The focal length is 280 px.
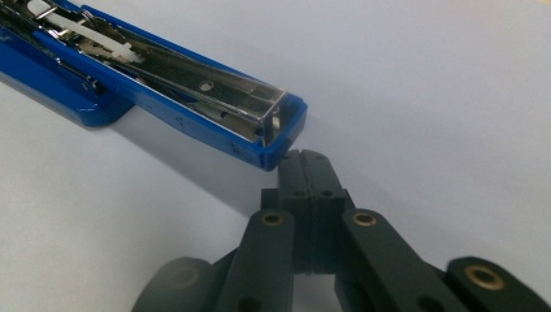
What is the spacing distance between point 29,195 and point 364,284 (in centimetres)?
12.7

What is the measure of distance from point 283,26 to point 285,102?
0.10 m

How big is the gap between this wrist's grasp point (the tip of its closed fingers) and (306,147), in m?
0.02

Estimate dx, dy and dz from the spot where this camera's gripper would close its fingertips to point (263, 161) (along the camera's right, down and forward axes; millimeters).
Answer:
(-12, -5, -26)

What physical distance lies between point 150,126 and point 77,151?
0.103 ft

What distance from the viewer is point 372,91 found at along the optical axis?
14.2 cm

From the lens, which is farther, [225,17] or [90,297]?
[225,17]

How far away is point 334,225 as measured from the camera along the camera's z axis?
0.08m

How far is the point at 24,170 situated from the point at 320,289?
126mm

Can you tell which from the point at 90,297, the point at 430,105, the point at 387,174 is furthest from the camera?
the point at 430,105

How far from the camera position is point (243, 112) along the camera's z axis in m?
0.08

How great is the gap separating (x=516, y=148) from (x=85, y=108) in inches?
7.46

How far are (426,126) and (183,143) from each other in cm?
11.1

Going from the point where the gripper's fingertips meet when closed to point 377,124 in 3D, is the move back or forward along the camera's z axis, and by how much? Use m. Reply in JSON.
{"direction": "forward", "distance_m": 0.019}

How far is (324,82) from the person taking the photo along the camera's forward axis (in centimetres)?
14.4

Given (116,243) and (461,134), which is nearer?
(116,243)

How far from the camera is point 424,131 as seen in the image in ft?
0.42

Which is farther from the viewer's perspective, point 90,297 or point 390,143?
point 390,143

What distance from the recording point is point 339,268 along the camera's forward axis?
7.4cm

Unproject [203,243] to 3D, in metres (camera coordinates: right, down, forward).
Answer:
(-0.026, 0.032, 0.101)

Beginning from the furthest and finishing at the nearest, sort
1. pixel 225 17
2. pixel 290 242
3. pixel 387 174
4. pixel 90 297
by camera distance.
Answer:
pixel 225 17 > pixel 387 174 > pixel 90 297 > pixel 290 242

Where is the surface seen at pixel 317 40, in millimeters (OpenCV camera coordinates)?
(24, -66, 162)

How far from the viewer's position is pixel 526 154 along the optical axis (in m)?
0.12

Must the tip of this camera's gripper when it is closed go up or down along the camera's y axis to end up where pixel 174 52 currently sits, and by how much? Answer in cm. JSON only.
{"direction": "up", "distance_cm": 4.4}

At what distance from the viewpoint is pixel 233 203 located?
11.0cm

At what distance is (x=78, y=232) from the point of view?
103mm

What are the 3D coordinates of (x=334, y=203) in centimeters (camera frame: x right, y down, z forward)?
(1.6, 1.3, 7.5)
